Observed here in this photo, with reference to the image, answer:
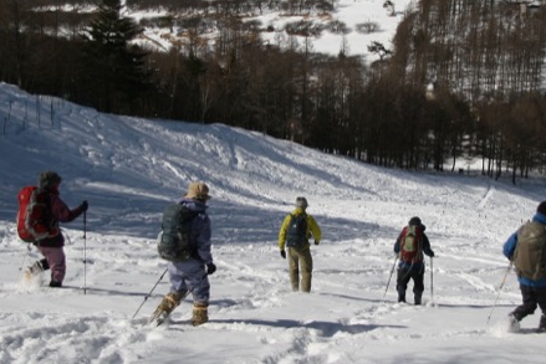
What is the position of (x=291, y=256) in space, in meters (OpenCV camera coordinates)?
(0.34, 1.30, 11.40)

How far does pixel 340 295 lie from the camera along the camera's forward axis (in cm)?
1136

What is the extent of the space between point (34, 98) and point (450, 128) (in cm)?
4059

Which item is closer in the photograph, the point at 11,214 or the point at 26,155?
the point at 11,214

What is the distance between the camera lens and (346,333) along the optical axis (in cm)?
746

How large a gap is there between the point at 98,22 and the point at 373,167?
23083mm

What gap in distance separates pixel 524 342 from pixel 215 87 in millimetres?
53071

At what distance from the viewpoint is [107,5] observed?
162 ft

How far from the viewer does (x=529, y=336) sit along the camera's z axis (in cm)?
715

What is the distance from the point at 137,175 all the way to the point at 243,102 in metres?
24.9

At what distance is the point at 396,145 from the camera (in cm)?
6183

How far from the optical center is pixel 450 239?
25.3m

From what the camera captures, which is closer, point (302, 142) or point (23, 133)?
point (23, 133)

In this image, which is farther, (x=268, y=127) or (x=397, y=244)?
(x=268, y=127)

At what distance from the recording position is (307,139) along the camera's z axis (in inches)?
2369

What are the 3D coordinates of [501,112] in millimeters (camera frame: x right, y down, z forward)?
(23735, -7203, 64485)

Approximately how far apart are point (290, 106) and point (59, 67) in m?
20.6

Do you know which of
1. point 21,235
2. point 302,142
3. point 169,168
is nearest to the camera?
point 21,235

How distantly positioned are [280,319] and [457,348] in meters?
2.43

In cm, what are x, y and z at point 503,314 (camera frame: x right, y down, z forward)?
(339, 195, 933)

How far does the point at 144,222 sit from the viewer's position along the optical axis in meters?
22.1

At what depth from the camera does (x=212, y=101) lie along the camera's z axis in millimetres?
57252

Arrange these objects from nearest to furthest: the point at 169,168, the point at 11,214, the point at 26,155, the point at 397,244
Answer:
1. the point at 397,244
2. the point at 11,214
3. the point at 26,155
4. the point at 169,168
